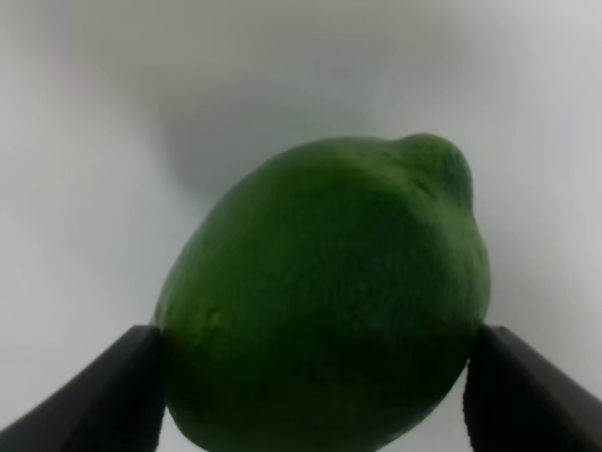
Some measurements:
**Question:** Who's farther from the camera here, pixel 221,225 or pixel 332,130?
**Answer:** pixel 332,130

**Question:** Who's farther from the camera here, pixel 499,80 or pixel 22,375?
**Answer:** pixel 22,375

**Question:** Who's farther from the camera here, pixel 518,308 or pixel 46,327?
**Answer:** pixel 46,327

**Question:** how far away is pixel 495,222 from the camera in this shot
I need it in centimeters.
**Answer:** 19.4

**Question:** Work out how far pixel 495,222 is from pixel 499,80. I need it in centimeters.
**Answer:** 4.7

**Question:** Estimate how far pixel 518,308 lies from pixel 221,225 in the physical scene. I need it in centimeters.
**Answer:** 13.3

